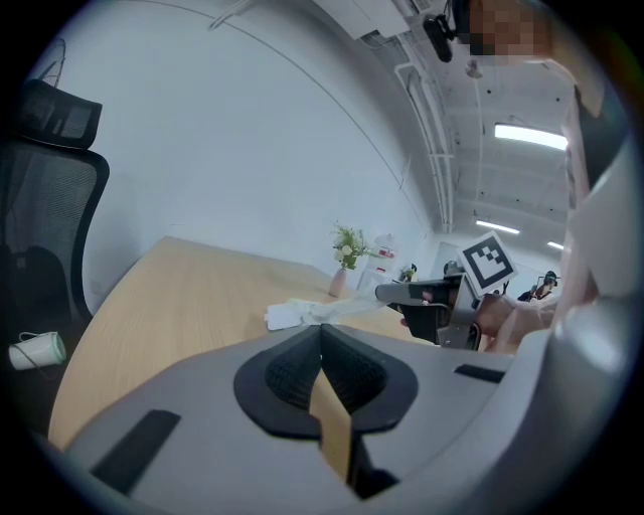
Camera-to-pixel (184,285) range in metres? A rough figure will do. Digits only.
0.3
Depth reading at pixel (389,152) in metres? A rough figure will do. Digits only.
1.6
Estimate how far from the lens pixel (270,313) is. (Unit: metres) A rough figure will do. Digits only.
0.3
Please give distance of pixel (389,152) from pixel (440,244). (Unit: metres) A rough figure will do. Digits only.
3.8
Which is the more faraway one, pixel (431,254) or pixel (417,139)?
pixel (431,254)
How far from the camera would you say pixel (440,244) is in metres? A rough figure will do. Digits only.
3.9
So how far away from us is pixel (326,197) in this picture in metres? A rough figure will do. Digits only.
1.1
